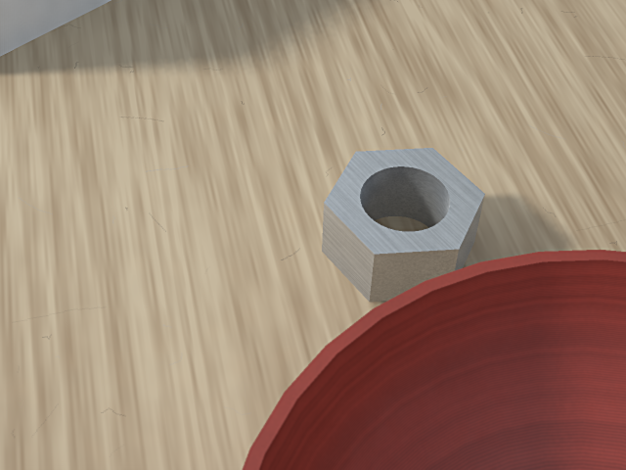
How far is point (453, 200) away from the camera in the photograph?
0.868 ft

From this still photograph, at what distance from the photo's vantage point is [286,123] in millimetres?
314

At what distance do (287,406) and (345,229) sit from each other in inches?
3.15

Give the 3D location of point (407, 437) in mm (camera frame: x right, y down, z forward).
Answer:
(21, 45, 216)

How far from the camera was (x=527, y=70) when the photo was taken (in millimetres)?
335

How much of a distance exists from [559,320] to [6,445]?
0.14 metres

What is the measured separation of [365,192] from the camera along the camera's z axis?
0.27m

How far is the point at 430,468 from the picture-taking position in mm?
218

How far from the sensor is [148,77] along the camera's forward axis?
32.8cm

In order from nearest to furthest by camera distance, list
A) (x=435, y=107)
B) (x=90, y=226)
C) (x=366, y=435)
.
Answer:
(x=366, y=435), (x=90, y=226), (x=435, y=107)

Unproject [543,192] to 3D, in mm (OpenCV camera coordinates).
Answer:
(70, -13, 296)

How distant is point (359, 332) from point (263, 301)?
70 millimetres

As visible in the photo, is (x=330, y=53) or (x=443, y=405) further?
(x=330, y=53)

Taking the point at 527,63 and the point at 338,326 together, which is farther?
the point at 527,63

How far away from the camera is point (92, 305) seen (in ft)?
0.86

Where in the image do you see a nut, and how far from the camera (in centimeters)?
[404,195], 28.1 centimeters

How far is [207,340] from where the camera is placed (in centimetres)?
25.7

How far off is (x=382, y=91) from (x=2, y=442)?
0.544 ft
